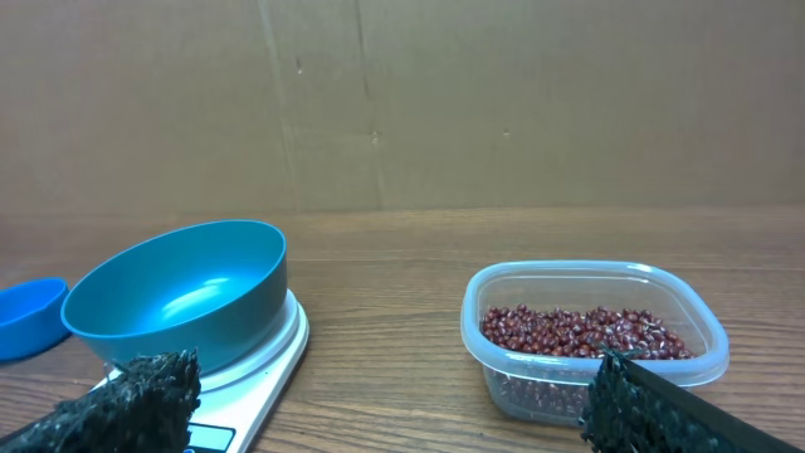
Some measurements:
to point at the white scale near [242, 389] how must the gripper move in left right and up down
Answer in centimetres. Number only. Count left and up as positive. (12.1, -17.3)
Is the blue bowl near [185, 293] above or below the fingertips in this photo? above
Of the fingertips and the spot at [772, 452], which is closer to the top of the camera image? the fingertips
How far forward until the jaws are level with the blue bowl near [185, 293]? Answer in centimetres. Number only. 25.7
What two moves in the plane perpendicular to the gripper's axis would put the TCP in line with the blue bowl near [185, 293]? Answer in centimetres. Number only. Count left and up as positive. (21.0, -15.4)
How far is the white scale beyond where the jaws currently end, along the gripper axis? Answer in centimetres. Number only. 15.8
